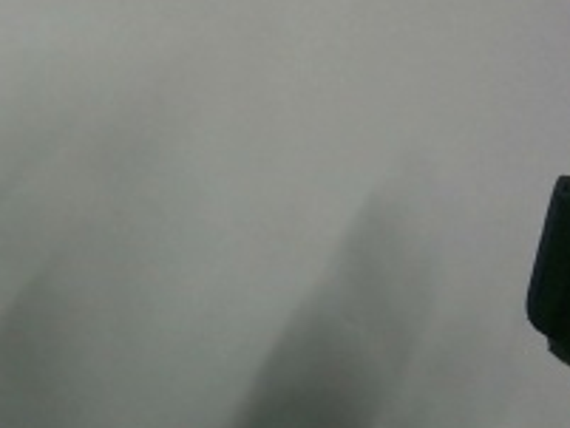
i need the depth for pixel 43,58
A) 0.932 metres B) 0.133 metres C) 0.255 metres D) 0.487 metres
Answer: B)
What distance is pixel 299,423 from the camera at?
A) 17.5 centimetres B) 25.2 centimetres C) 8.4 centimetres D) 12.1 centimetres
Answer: D)
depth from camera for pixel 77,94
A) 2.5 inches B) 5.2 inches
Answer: B)
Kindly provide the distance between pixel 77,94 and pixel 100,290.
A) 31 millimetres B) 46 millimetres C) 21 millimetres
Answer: B)
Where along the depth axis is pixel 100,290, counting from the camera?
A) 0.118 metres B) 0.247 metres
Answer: A)
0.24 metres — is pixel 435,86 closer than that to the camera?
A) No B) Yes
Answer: B)
